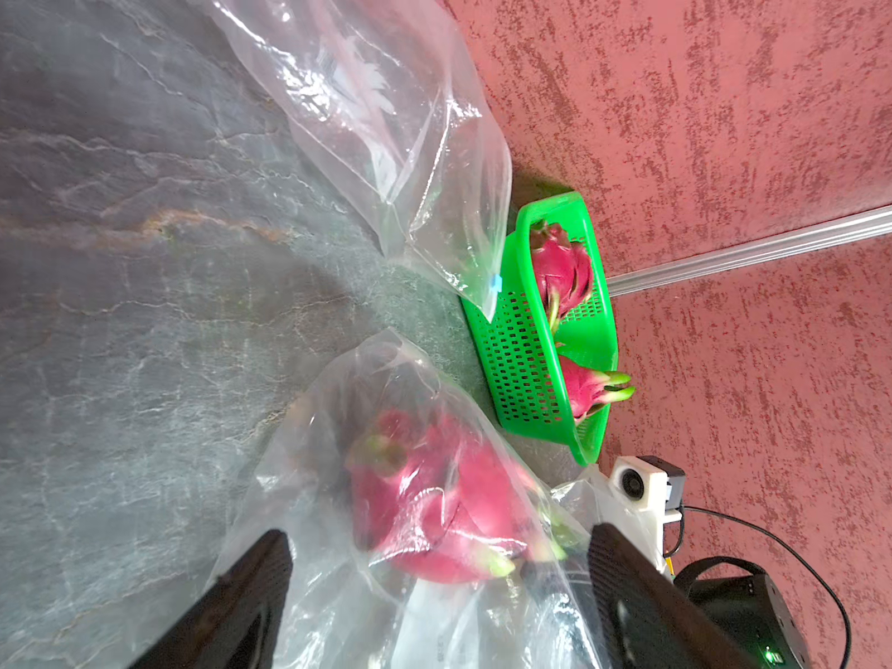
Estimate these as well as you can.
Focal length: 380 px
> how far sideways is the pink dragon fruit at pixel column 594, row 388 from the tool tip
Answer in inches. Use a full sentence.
The left-right offset of the pink dragon fruit at pixel column 594, row 388 with respect to the end effector is 7.1 inches to the right.
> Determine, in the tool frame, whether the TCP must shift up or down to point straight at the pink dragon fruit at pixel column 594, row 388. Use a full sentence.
For pointing at the pink dragon fruit at pixel column 594, row 388, the required vertical shift in the gripper frame is down.
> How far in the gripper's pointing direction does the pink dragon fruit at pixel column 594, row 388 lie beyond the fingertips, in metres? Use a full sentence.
The pink dragon fruit at pixel column 594, row 388 lies ahead of the gripper tips, along the gripper axis, by 0.299 metres.
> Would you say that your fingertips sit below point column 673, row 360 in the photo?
Yes.
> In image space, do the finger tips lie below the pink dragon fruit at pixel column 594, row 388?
Yes.
